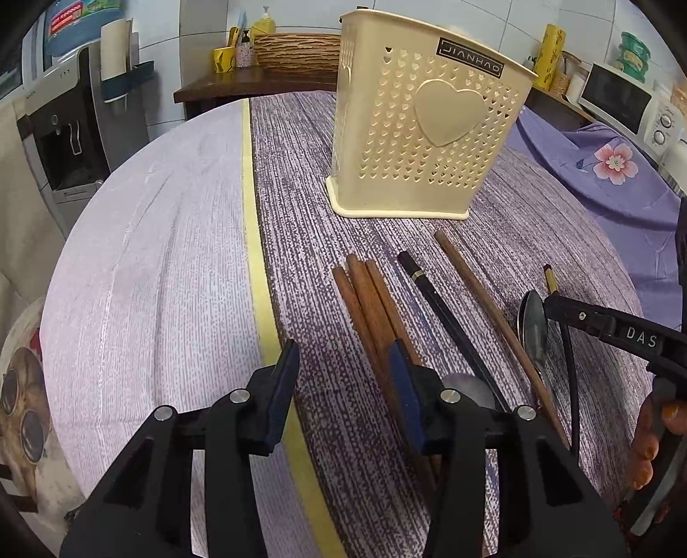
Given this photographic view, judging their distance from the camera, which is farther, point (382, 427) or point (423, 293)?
point (423, 293)

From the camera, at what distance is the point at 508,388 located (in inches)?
5.26

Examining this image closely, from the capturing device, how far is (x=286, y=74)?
591 millimetres

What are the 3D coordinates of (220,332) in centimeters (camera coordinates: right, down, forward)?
(-6.9, 3.0, 13.6)

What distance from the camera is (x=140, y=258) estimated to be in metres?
0.157

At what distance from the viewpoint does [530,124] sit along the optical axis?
55.3cm

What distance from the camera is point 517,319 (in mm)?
152

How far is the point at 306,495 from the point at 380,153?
0.208m

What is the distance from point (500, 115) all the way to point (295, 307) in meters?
0.201

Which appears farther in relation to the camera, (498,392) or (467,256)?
(467,256)

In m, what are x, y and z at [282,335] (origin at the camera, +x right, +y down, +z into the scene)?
(-0.034, 0.031, 0.141)

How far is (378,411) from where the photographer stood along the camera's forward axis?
122mm

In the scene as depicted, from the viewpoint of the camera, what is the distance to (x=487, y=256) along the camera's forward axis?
20.5 centimetres

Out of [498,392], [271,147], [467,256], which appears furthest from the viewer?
[271,147]

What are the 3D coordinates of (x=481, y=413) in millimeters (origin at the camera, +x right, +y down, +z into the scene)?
(41, 40, 65)

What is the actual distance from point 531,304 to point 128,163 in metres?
0.455

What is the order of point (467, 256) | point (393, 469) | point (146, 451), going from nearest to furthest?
point (146, 451), point (393, 469), point (467, 256)

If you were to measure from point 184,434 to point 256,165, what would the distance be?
251 millimetres

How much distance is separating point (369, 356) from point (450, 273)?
3.63 inches

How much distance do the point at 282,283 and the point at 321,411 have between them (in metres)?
0.080

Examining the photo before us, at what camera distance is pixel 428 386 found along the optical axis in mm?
81

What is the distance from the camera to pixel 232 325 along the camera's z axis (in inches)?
5.51

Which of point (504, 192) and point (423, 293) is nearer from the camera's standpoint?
point (423, 293)
